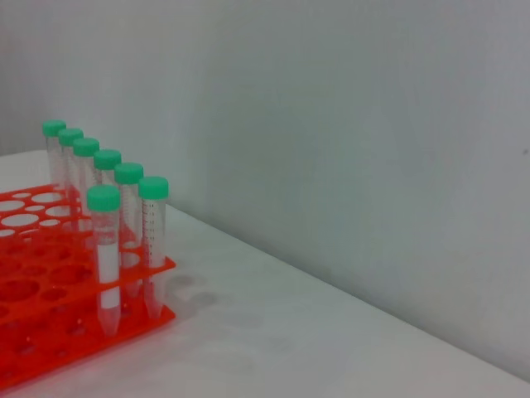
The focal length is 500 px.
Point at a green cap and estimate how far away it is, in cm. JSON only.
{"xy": [153, 188], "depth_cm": 35.5}
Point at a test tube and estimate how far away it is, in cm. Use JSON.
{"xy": [102, 196], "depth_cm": 33.2}
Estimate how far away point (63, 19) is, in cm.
66.5
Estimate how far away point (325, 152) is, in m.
0.455
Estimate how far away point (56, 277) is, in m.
0.374
